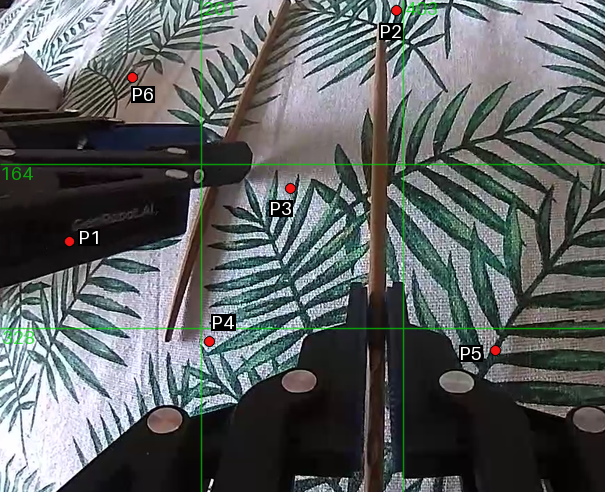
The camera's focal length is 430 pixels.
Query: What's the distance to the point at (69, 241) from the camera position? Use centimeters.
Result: 9.3 cm
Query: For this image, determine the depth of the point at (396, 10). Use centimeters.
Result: 20.7 cm
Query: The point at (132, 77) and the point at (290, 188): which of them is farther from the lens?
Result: The point at (132, 77)
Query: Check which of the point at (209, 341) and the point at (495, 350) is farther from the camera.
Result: The point at (209, 341)
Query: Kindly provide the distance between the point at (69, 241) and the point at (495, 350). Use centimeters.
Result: 12.7 cm
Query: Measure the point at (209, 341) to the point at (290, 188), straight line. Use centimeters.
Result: 7.3 cm
